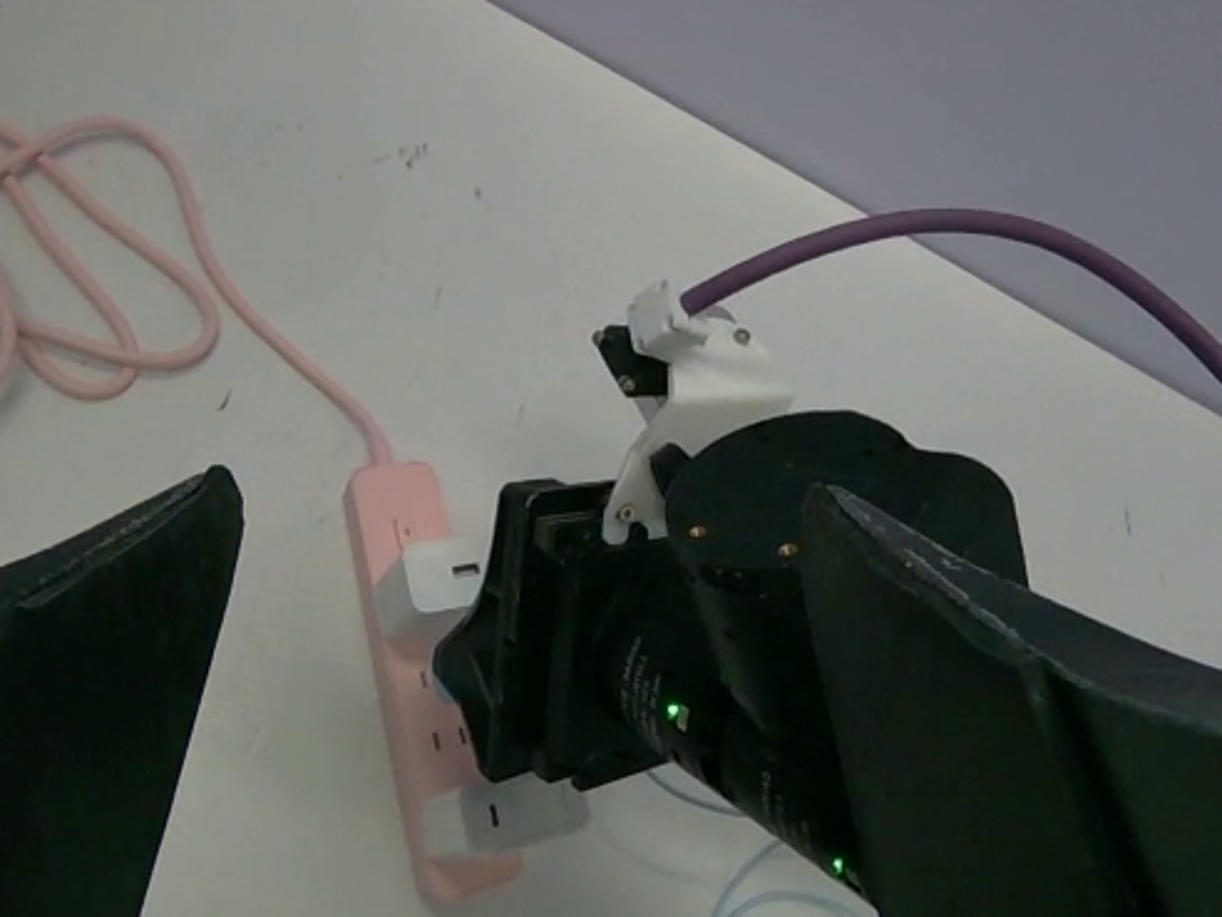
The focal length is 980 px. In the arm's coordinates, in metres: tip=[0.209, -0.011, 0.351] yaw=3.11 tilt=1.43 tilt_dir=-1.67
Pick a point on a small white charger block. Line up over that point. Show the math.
Small white charger block: at (425, 592)
Where the gripper would land: (215, 788)
Gap right in the image ≈ 0.063 m
Gap up in the image ≈ 0.073 m
Image right, in the arm's axes = (cos(yaw), sin(yaw)) = (cos(3.11), sin(3.11)) = (-1.000, 0.032)
Image up, in the arm's axes = (-sin(yaw), cos(yaw)) = (-0.032, -1.000)
Move = gap right × image right + gap up × image up = 0.063 × (-1.000, 0.032) + 0.073 × (-0.032, -1.000) = (-0.065, -0.071) m
Target = tip + move = (0.209, -0.011) + (-0.065, -0.071) = (0.144, -0.082) m
Length of the move = √((-0.065)² + (-0.071)²) = 0.096 m
Lined up to begin with (within 0.02 m)? 0.096 ≥ 0.02, so no
